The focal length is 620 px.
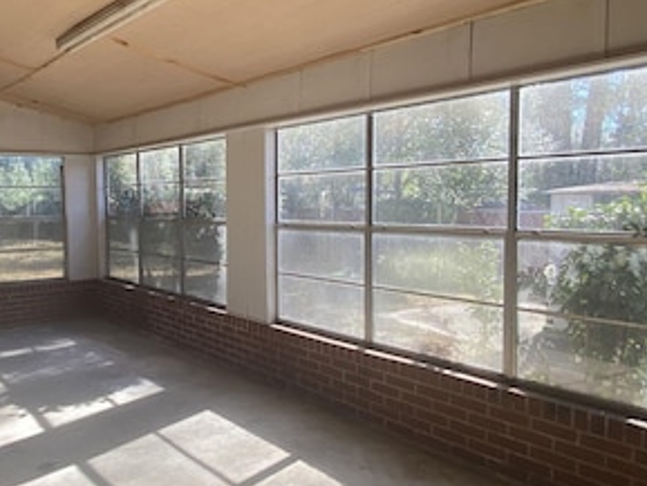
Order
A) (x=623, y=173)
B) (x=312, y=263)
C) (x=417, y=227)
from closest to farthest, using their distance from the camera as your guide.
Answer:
1. (x=623, y=173)
2. (x=417, y=227)
3. (x=312, y=263)

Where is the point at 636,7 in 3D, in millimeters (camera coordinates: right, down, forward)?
(1372, -1075, 3189)

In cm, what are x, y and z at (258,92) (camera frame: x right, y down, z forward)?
(-57, -125, 512)

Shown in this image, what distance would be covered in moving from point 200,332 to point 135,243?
179 cm

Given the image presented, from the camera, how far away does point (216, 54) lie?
4.51 m

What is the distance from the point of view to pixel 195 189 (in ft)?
20.1

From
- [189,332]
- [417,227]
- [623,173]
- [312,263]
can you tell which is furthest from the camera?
[189,332]

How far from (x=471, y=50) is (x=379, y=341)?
1964 millimetres

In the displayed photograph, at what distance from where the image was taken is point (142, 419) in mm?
4181

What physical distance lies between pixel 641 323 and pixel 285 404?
2407 millimetres

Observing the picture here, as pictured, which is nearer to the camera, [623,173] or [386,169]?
[623,173]

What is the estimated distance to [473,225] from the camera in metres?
3.90

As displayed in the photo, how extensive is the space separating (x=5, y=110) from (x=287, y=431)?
5.09m

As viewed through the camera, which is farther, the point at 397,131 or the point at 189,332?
the point at 189,332

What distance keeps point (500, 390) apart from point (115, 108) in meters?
4.78

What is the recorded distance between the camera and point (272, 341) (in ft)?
17.0

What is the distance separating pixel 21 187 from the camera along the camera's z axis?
22.7 ft

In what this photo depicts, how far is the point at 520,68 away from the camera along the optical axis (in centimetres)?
356

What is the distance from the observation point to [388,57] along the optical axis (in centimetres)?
417

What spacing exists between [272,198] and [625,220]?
2620 mm

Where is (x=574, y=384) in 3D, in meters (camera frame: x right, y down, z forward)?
(1.24, 0.73, 3.57)

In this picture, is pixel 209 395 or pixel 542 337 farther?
pixel 209 395

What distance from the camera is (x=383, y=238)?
438 cm
